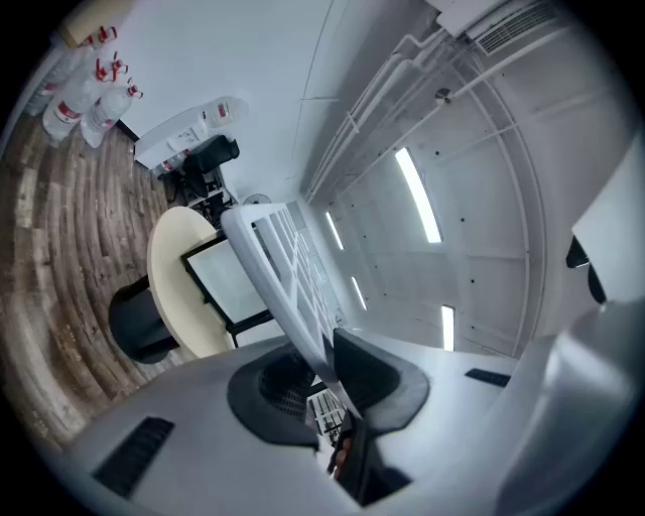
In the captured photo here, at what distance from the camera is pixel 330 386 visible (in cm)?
8.5

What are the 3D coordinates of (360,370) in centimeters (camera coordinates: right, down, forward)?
(2.0, 6.3, 7.2)

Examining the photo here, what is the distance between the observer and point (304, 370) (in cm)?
8.2

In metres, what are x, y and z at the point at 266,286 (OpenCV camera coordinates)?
(-0.023, 0.012, 0.060)

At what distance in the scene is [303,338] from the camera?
2.74 inches

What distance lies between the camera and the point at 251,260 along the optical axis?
56 millimetres

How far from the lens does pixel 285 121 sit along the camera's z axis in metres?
1.799

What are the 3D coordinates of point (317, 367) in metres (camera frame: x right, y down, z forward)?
(-0.003, 0.064, 0.077)

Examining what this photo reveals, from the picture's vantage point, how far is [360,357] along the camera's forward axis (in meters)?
0.073

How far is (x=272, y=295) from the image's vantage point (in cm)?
6.1

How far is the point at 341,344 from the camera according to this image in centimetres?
8.8

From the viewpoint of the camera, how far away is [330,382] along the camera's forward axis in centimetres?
8.3
